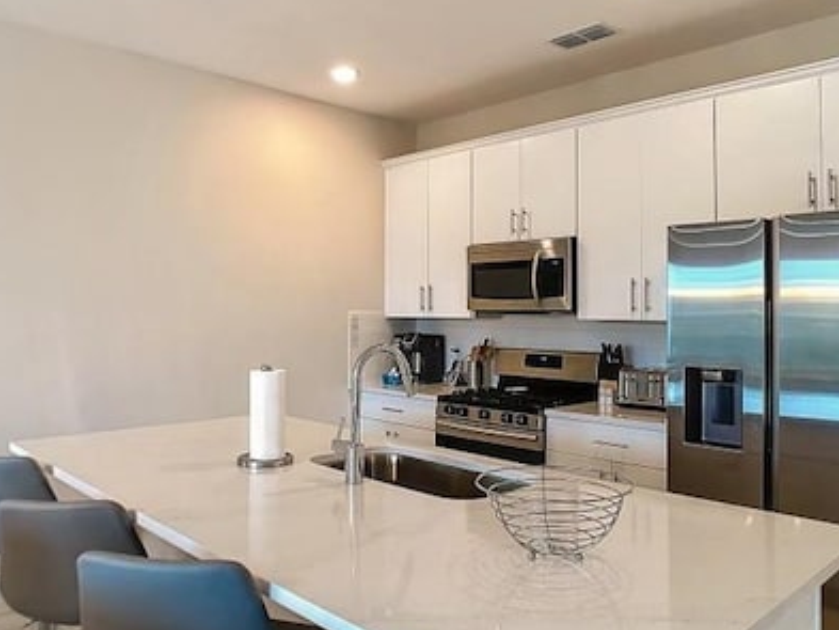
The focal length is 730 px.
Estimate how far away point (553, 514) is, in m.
1.686
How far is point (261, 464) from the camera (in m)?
2.303
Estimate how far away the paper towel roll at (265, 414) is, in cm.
231.2
